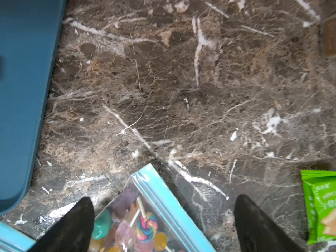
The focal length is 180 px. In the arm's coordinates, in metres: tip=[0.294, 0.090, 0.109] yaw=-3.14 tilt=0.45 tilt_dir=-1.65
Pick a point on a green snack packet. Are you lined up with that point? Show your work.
Green snack packet: pixel (328, 206)
Going straight down, the gripper lands at: (160, 151)
Gap right in the image: about 0.181 m
Gap up in the image: about -0.052 m
Image right, in the arm's axes = (cos(yaw), sin(yaw)) = (cos(-3.14), sin(-3.14)) = (-1.000, -0.002)
Image up, in the arm's axes = (-sin(yaw), cos(yaw)) = (0.002, -1.000)
Move = gap right * image right + gap up * image up = 0.181 * (-1.000, -0.002) + (-0.052) * (0.002, -1.000) = (-0.181, 0.052) m
Goal = tip + move = (0.294, 0.090) + (-0.181, 0.052) = (0.113, 0.142) m
Length of the move = sqrt((-0.181)^2 + 0.052^2) = 0.188 m
Lined up (within 0.02 m)? 0.188 >= 0.02, so no
